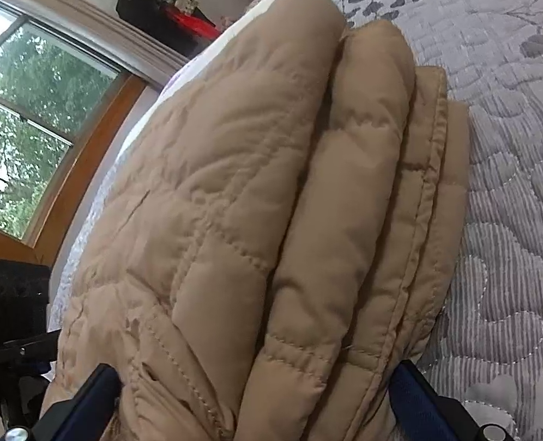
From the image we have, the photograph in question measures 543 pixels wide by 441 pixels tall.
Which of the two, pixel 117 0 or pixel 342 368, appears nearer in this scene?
pixel 342 368

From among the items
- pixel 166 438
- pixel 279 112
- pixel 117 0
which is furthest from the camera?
pixel 117 0

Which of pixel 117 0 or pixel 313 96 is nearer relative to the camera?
pixel 313 96

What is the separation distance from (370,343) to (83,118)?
2163 millimetres

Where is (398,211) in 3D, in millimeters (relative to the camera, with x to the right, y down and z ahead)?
(37, -3, 94)

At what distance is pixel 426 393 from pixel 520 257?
0.06 meters

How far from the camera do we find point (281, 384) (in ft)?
0.25

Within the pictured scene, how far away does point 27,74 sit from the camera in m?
1.54

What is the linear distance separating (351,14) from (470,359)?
0.30 meters

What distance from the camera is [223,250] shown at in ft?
0.27

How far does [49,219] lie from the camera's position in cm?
143.1

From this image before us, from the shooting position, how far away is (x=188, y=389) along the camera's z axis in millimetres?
74

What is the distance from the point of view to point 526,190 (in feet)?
0.32

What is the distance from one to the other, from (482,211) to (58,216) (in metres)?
1.78

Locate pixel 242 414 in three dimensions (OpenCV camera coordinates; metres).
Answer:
(-0.007, 0.050, 0.076)

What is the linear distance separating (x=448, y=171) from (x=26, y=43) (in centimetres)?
252.7

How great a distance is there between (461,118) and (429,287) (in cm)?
7.0

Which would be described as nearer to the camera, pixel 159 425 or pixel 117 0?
pixel 159 425

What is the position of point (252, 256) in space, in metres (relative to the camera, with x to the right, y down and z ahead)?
(-0.005, 0.009, 0.082)

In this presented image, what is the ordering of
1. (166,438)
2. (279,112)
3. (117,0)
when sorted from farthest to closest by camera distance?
(117,0) → (279,112) → (166,438)

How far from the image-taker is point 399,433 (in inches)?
3.61

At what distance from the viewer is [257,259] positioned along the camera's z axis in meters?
0.08

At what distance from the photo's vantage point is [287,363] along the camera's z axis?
0.254 ft
